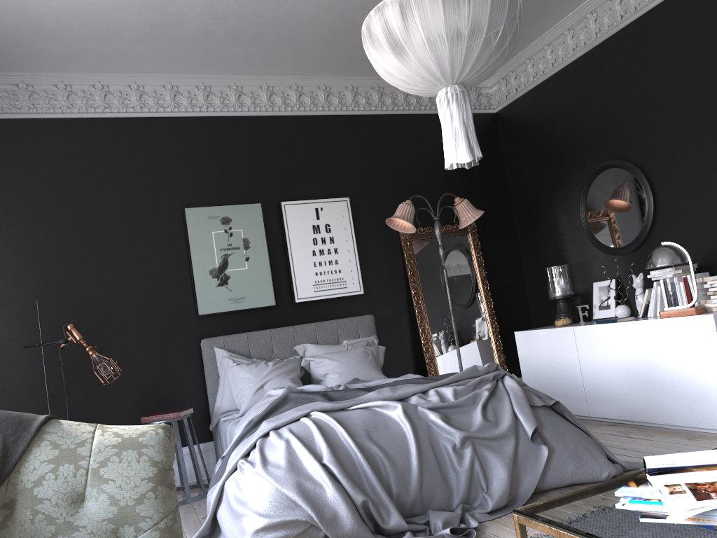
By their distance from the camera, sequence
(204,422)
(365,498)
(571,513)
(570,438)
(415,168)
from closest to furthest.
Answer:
(571,513) → (365,498) → (570,438) → (204,422) → (415,168)

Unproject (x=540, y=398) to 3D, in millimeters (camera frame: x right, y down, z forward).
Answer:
(1217, 782, 4158)

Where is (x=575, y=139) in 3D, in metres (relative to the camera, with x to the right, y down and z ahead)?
(2.24, -1.46, 6.41)

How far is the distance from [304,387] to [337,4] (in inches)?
127

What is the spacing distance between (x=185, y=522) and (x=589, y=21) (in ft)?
18.5

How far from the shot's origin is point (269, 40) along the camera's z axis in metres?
5.71

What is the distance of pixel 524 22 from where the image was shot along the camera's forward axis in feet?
20.1

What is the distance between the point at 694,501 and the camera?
4.63 ft

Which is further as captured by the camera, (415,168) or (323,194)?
(415,168)

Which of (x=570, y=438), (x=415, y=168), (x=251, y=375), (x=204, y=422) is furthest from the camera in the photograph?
(x=415, y=168)

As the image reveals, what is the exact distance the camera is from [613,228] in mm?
6033

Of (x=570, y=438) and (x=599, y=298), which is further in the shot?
(x=599, y=298)

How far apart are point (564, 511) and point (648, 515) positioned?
276mm

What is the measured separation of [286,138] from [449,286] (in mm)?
2314

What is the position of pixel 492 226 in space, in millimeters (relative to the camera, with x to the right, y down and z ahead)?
(1592, -650, 7372)

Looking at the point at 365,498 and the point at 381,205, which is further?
the point at 381,205

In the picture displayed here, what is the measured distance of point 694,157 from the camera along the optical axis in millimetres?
5178

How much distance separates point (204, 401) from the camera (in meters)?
5.92

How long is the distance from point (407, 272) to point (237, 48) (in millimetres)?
2855

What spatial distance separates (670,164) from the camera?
17.7 feet

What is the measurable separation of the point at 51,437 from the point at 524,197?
6.28 meters

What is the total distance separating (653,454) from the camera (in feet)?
14.1

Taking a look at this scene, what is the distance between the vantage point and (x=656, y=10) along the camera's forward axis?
17.6 ft
